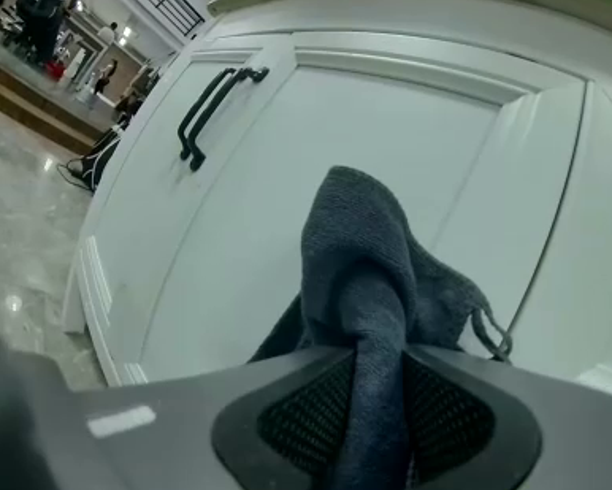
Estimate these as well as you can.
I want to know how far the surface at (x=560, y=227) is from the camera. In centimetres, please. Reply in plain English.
Along the camera's viewing axis, the surface at (x=560, y=227) is 7.0 cm out.
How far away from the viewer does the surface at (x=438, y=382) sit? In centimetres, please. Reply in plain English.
The surface at (x=438, y=382) sits 7.0 cm from the camera.
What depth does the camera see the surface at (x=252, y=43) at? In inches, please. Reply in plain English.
In this image, the depth of the surface at (x=252, y=43) is roughly 10.2 in.
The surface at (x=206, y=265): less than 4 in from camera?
No.
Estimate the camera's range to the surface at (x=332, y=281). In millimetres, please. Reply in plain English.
The range from the camera to the surface at (x=332, y=281) is 111 mm.
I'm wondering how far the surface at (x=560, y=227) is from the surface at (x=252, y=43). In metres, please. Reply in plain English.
In the real scene, the surface at (x=252, y=43) and the surface at (x=560, y=227) are separated by 0.367 m, point to point.
